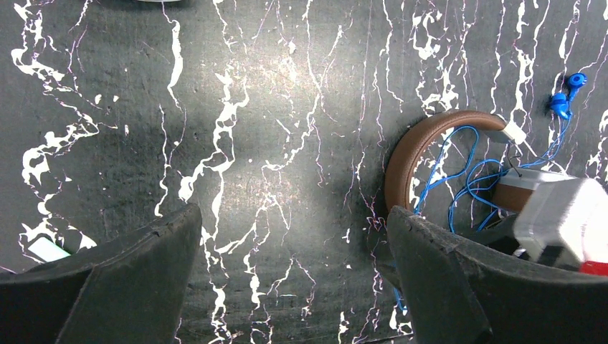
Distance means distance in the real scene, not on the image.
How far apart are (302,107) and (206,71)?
0.084 metres

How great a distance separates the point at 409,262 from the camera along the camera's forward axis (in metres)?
0.120

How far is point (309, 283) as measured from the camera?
12.25 inches

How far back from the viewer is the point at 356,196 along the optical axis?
0.306 m

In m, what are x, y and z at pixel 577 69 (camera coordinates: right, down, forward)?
(0.325, -0.123, 0.357)

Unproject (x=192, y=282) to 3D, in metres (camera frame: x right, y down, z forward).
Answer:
(-0.095, 0.096, 0.276)

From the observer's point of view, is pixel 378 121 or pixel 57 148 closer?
pixel 57 148

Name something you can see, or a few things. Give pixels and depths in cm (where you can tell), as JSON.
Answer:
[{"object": "blue cord", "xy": [469, 175]}, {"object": "blue plug", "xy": [563, 102], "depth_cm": 34.2}, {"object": "brown band", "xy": [404, 161]}]

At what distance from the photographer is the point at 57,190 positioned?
231 millimetres

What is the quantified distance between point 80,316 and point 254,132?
8.25 inches

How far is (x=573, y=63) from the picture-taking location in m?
0.353

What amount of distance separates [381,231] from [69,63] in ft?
0.997

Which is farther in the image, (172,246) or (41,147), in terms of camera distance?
(41,147)

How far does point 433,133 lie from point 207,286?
249 mm

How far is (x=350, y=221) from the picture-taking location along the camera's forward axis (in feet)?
1.018

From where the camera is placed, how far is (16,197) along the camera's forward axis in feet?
0.735

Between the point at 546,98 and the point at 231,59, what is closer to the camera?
the point at 231,59

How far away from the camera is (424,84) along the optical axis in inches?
11.92
